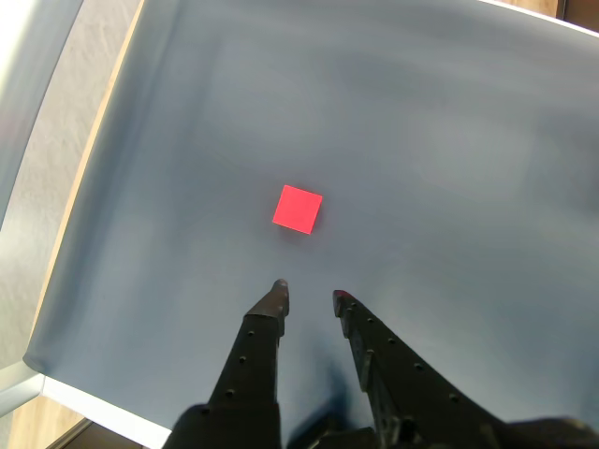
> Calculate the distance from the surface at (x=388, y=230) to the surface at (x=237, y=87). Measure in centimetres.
19.7 centimeters
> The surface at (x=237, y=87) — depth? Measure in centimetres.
22.1 centimeters
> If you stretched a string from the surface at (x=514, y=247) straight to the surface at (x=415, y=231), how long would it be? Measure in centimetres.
8.8 centimeters
